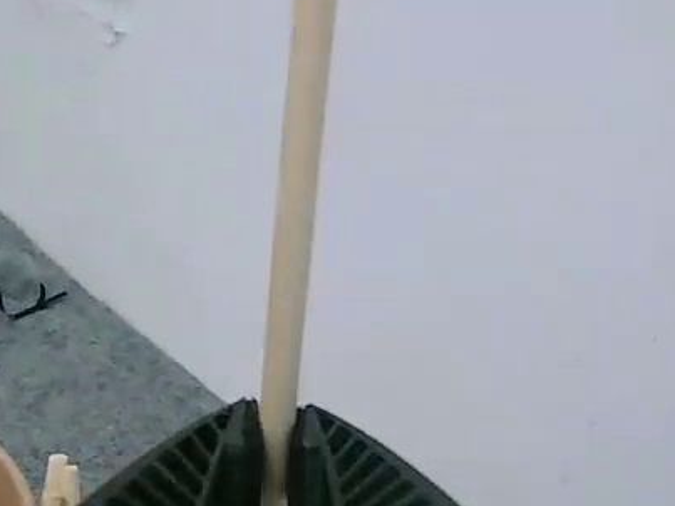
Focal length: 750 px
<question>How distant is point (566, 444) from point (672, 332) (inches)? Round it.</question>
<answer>3 inches</answer>
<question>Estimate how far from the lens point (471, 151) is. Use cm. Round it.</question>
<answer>37 centimeters</answer>
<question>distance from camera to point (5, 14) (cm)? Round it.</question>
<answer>58 centimeters</answer>
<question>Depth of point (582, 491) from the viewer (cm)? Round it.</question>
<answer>37 centimeters</answer>
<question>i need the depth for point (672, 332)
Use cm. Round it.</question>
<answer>33 centimeters</answer>
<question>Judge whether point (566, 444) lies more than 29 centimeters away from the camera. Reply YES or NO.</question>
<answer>YES</answer>
